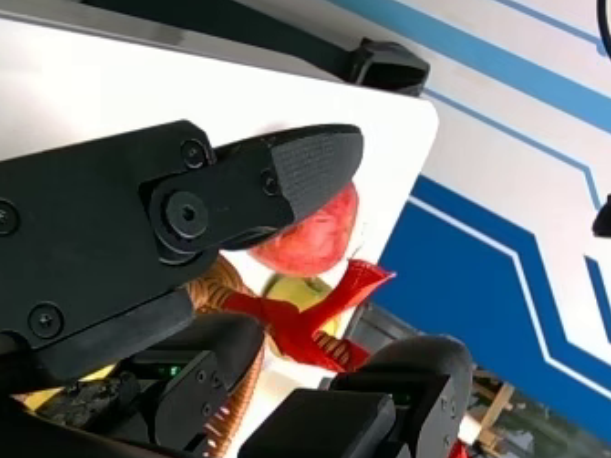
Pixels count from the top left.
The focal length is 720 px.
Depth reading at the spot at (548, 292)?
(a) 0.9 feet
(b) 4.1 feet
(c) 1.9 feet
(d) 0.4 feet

(b) 4.1 feet

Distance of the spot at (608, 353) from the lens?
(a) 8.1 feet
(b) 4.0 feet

(b) 4.0 feet

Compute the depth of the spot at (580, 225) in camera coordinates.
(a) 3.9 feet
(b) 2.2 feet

(a) 3.9 feet

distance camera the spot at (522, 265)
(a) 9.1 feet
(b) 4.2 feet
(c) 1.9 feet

(b) 4.2 feet

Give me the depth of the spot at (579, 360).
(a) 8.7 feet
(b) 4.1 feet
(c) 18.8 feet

(b) 4.1 feet

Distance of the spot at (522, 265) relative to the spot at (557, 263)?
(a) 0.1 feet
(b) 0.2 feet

(b) 0.2 feet

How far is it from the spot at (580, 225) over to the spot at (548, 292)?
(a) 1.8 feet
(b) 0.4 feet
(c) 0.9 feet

(b) 0.4 feet

